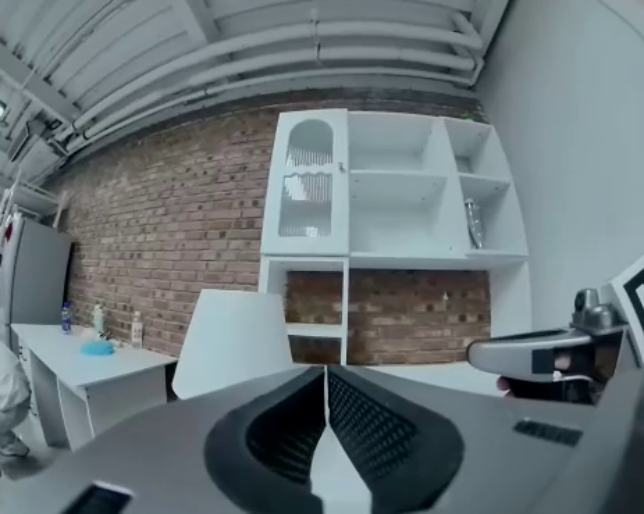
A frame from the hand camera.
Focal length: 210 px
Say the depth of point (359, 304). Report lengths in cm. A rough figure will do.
93 centimeters
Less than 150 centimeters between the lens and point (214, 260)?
Yes
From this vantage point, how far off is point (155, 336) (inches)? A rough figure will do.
39 inches
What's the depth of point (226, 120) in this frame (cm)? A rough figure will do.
126 centimeters
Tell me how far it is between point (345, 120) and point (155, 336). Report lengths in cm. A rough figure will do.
150 centimeters
